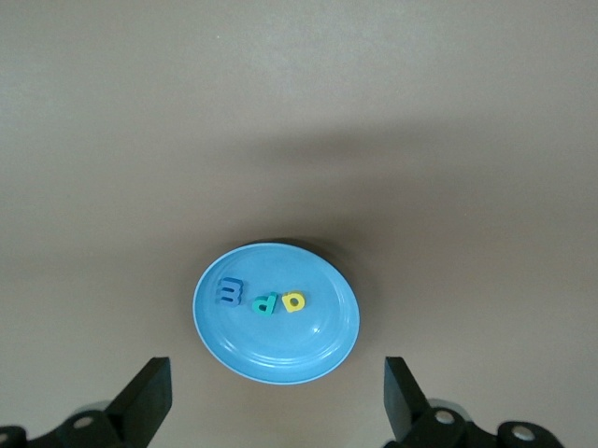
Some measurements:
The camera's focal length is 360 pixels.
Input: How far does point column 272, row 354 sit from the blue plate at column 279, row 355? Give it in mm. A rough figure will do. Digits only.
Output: 10
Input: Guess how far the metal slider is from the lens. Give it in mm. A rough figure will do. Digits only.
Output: Not in view
